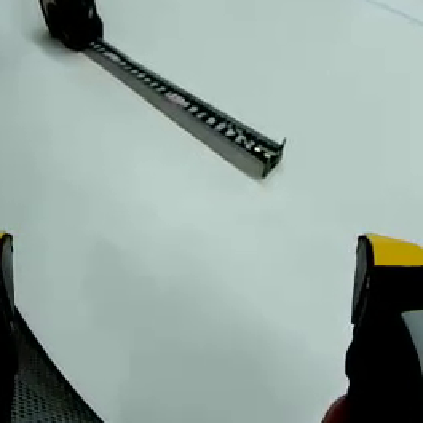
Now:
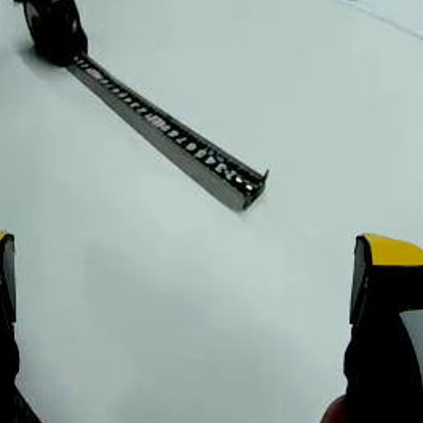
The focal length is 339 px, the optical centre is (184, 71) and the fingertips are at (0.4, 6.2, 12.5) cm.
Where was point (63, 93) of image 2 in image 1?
[80, 76]
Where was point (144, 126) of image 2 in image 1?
[164, 104]
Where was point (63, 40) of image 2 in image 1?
[79, 26]
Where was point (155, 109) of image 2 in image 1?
[174, 87]
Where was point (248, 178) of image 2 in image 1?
[266, 148]
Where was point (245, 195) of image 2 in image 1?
[264, 163]
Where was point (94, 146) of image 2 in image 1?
[116, 123]
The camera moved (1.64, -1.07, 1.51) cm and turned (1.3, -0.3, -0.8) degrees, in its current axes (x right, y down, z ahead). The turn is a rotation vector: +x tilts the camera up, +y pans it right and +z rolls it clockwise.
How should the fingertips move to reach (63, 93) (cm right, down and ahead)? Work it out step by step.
Same point in image 1: (80, 76)
Lens distortion: too large to triangulate
Estimated depth ≈ 31.0 cm
Right of the camera ≈ -11.6 cm
Down from the camera ≈ 2.1 cm
Offset = (right, down, depth) - fingertips = (-11.6, 2.1, 31.0) - (0.4, 6.2, 12.5) = (-12.0, -4.1, 18.5) cm
If I closed now, would that point be between the fingertips? no
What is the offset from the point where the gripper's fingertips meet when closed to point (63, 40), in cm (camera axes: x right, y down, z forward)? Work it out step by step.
Same point in image 1: (79, 26)
Lens distortion: too large to triangulate
Estimated depth ≈ 34.0 cm
Right of the camera ≈ -12.8 cm
Down from the camera ≈ -3.2 cm
Offset = (right, down, depth) - fingertips = (-12.8, -3.2, 34.0) - (0.4, 6.2, 12.5) = (-13.2, -9.4, 21.5) cm
If I closed now, would that point be between the fingertips? no
